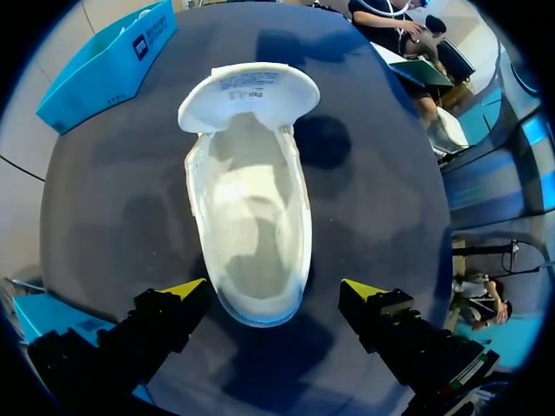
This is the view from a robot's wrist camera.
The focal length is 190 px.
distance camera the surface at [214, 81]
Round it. Its depth is about 7 centimeters.
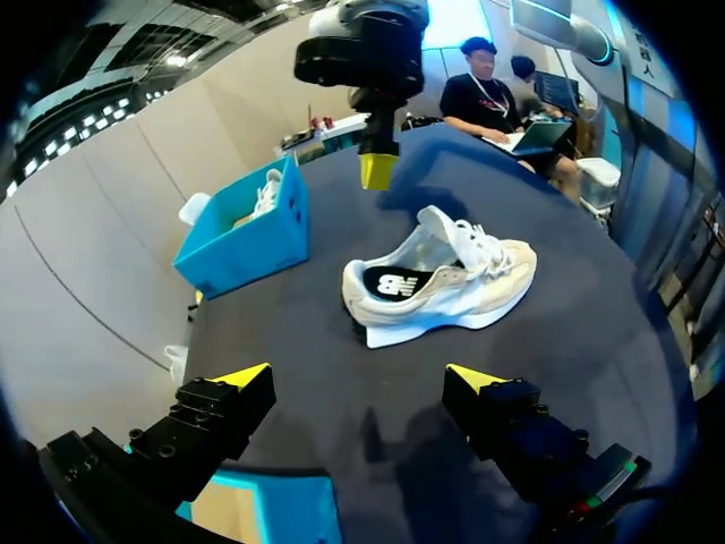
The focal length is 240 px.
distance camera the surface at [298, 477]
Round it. Its depth is about 23 centimeters.
